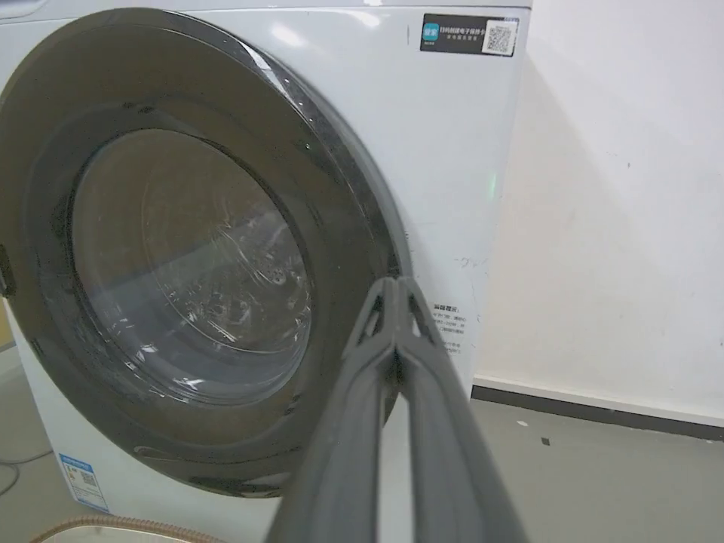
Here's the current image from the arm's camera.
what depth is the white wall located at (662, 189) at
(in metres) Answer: Roughly 0.667 m from the viewpoint.
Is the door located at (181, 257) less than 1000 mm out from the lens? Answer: yes
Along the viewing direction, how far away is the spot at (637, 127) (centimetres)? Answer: Approximately 64.9 cm.
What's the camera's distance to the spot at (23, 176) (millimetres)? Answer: It's about 388 mm away.
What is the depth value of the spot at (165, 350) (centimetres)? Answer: 48.6 cm, roughly.
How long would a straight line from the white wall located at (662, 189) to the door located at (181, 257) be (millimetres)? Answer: They're about 839 mm apart.
